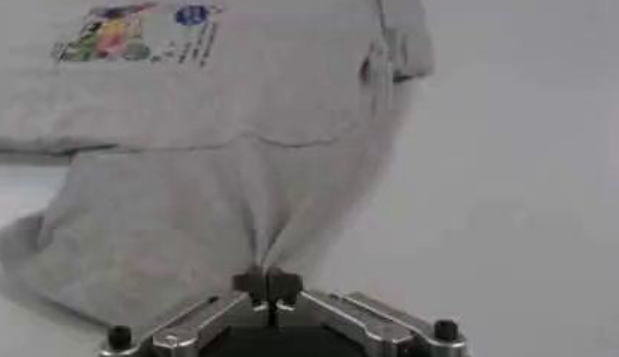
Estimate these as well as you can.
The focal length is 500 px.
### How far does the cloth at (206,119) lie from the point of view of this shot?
348mm

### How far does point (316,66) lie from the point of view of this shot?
404mm

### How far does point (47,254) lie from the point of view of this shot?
246mm

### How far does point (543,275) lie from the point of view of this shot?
240mm

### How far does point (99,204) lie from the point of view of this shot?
276mm

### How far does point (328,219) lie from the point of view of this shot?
270mm

